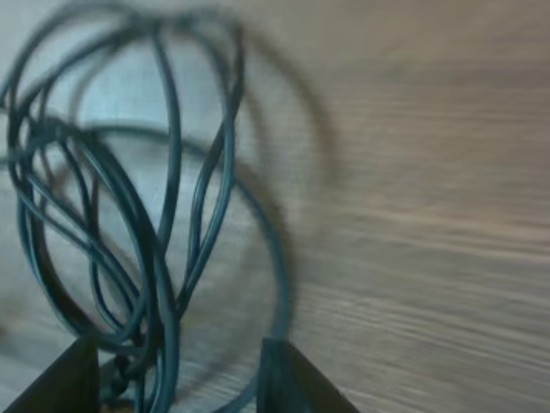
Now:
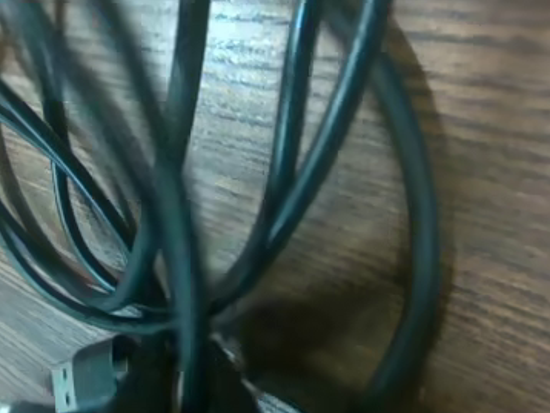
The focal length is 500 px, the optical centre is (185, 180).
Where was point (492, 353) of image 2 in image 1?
[325, 325]
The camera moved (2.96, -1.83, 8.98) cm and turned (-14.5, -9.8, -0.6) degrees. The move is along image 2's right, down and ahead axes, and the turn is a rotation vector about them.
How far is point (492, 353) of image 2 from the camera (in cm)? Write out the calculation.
Same point in image 1: (325, 325)
Lens distortion: small
Without the rotation = (325, 325) rotated by (14.5, 9.8, 0.6) degrees = (414, 201)
Disparity in y = 201 − 353 = -152 px
Pixels from centre = 201 − 180 = 21 px
Depth = (focal length × move down − pixels from centre × move ahead) ÷ disparity = (500 × (-1.83) − 21 × 8.98) ÷ (-152) = (-915 − 188.58) ÷ (-152) = -1103.58 ÷ (-152) = 7.3 cm
